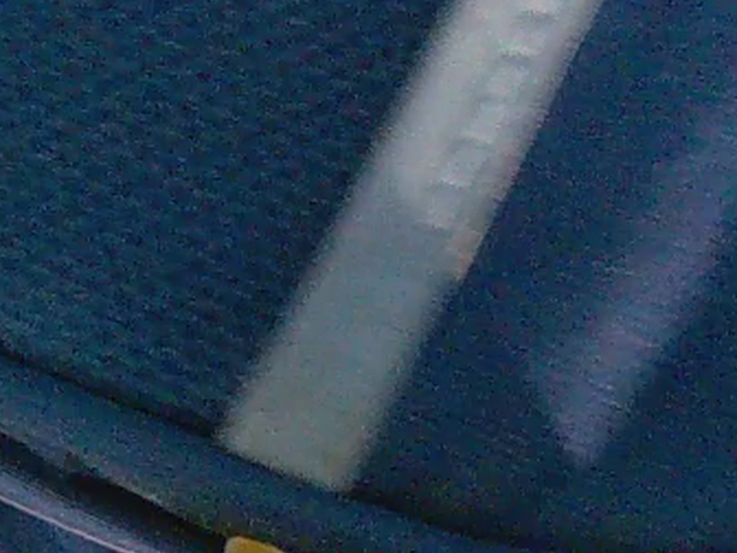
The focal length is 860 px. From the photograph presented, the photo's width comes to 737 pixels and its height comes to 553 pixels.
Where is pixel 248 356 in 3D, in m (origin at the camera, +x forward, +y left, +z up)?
(0.072, 0.010, -0.007)

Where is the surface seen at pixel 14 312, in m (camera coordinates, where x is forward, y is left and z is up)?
(0.072, 0.030, -0.003)

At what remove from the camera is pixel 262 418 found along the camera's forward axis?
0.235 ft

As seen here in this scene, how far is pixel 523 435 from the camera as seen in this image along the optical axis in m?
0.07

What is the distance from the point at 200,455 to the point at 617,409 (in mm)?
34

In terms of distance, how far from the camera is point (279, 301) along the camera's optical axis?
0.07 meters

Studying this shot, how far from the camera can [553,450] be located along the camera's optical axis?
2.79 inches

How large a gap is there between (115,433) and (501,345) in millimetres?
33

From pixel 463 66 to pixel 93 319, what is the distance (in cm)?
3.8

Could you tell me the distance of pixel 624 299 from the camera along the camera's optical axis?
0.235 ft

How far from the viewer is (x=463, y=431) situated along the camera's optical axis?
7.1cm

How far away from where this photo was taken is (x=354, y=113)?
0.07 meters

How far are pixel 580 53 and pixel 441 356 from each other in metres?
0.03

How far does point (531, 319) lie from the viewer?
0.235 feet

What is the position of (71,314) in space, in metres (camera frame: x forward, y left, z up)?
(0.072, 0.025, -0.003)

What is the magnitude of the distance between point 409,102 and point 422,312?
0.058 ft

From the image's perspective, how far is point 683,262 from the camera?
0.07 m
